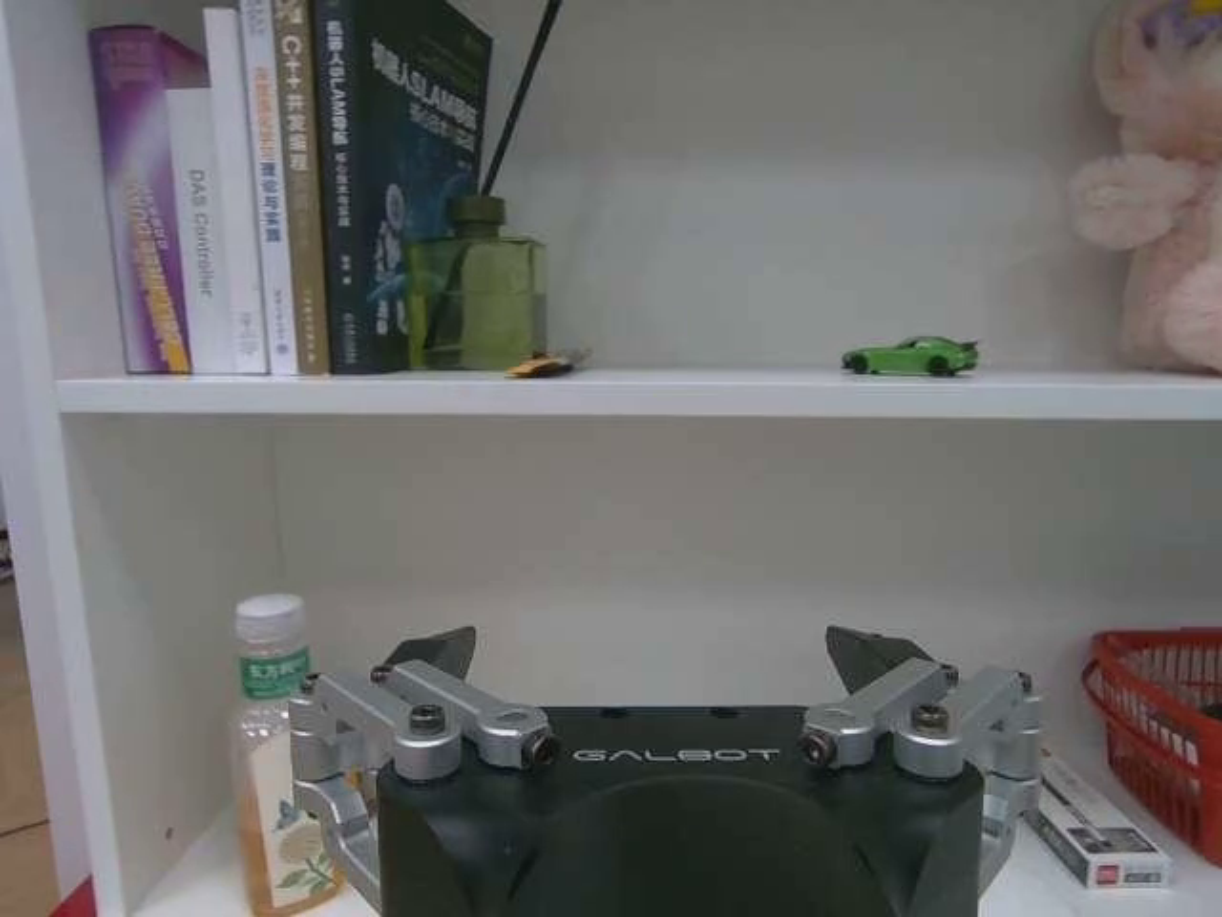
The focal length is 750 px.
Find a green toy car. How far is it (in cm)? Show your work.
Position in the image: (911, 356)
Opposite edges: (842, 357), (978, 357)
Apparent size = 978 - 842 = 136 px
True size ≈ 8.1 cm
Depth = focal length × true size / apparent size = 750 × 8.1 / 136 = 44.7 cm
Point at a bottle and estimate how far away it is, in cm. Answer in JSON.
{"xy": [277, 767], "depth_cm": 45.9}
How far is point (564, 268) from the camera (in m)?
0.628
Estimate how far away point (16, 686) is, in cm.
234.3
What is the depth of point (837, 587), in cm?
66.8
